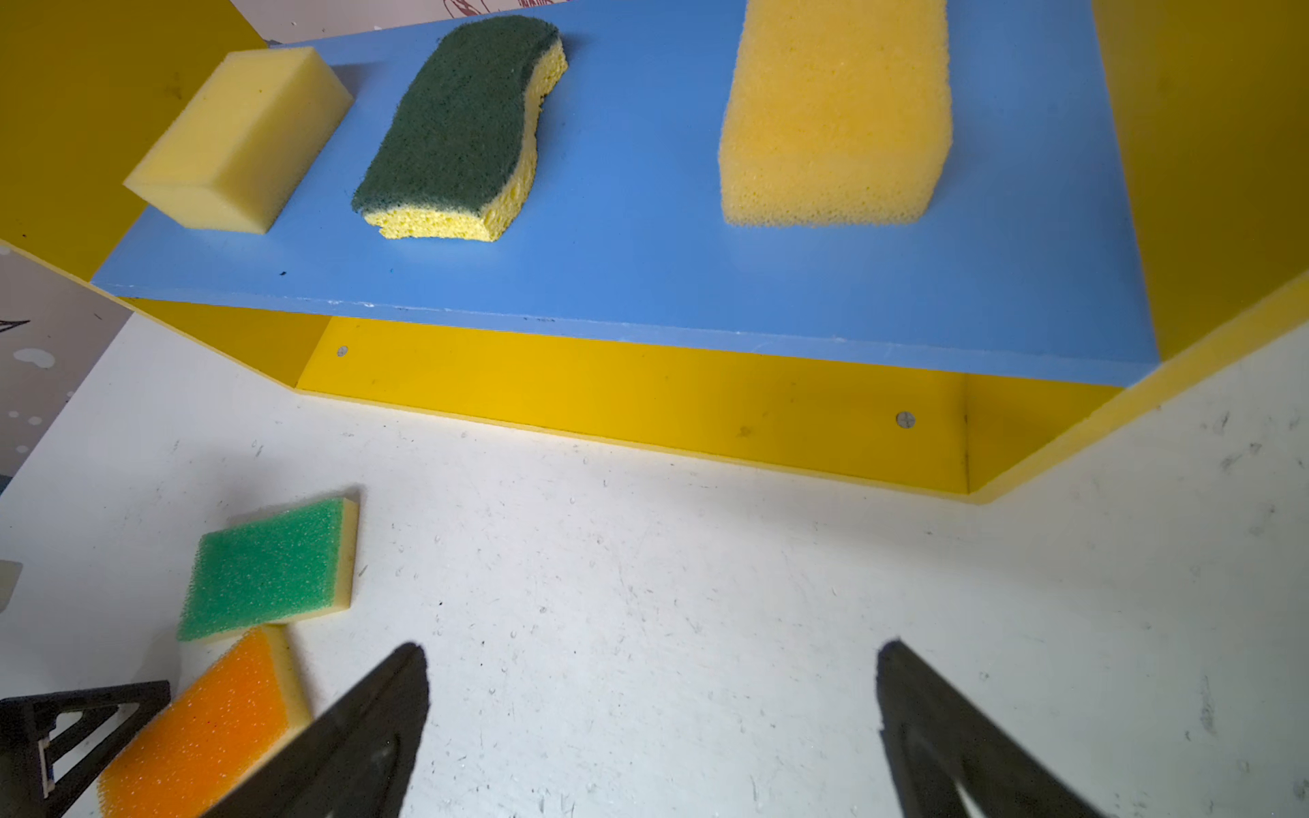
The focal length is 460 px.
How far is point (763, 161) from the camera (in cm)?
14.8
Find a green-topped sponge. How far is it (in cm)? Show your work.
Pixel: (275, 569)
Opposite edges: (189, 587), (354, 550)
Size in pixels = √((354 - 189)² + (587 - 550)²) = 169 px
Physical size ≈ 11.8 cm
Distance = focal length × physical size / size in pixels = 460 × 11.8 / 169 = 32.1 cm
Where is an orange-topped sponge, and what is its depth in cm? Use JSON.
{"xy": [206, 742], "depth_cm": 27.3}
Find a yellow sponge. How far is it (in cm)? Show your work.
Pixel: (834, 148)
Opposite edges: (726, 112), (950, 112)
Size in pixels = 950 - 726 = 224 px
Physical size ≈ 6.8 cm
Distance = focal length × physical size / size in pixels = 460 × 6.8 / 224 = 14.0 cm
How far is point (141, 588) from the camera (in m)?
0.35
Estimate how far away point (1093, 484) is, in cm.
23.9
